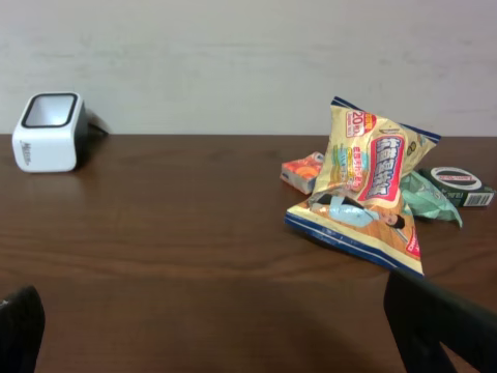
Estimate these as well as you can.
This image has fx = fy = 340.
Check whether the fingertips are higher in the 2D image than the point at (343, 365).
yes
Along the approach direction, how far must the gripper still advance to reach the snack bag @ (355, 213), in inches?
approx. 8.4 inches
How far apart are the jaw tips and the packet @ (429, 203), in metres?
approx. 0.381 metres
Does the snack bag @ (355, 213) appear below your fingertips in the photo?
no
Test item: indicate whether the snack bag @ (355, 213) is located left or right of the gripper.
right
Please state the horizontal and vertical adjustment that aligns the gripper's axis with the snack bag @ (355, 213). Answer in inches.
right: 5.7 inches / down: 3.5 inches
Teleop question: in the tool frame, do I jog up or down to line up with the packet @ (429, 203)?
down
